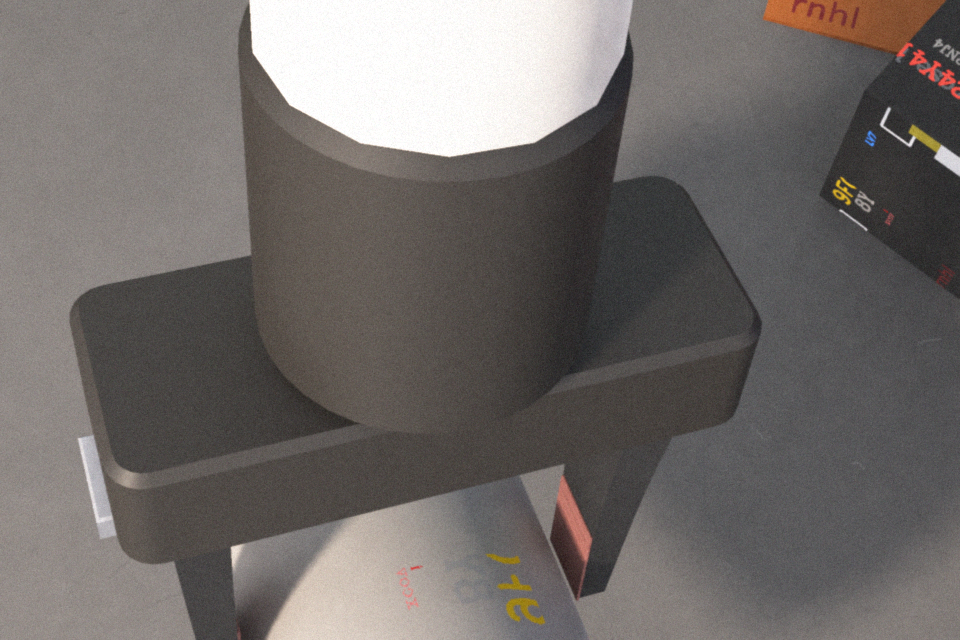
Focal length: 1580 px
Q: If I'm looking through this camera, how far away is the surface at x=791, y=77?
A: 554 mm
Q: In this picture, how far from the camera is the surface at x=291, y=548?
A: 331 mm
Q: Please report the distance between the lens and the surface at x=242, y=250.
A: 531 mm
Q: What distance is the surface at x=664, y=386 from the camera at?
A: 273 mm
Q: Work out whether the surface at x=901, y=173 or the surface at x=290, y=524 is the more distant one.
A: the surface at x=901, y=173
Q: Estimate the distance between the camera and the surface at x=900, y=214.
A: 506 mm
Q: How far apart are the surface at x=242, y=250 and the surface at x=900, y=214 in real space, point to point?
A: 216 mm
Q: What is the direct line distance between the surface at x=291, y=548 and the surface at x=290, y=524?
A: 66 mm
